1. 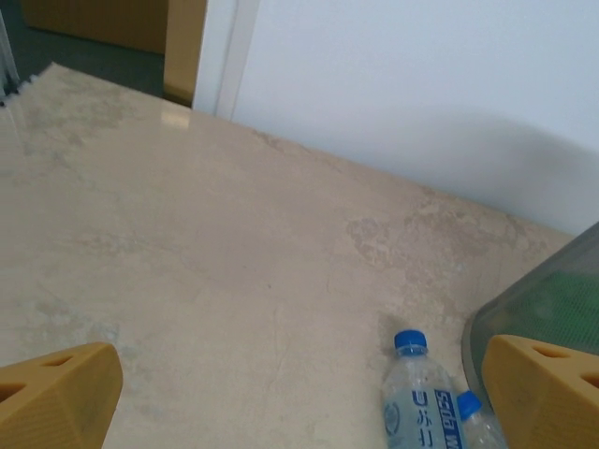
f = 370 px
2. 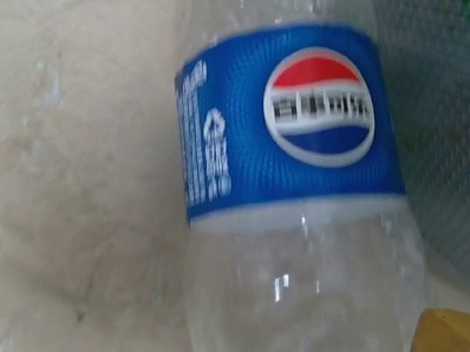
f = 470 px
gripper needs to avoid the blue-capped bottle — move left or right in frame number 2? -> Left.
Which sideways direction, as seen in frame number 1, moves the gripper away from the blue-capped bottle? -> Left.
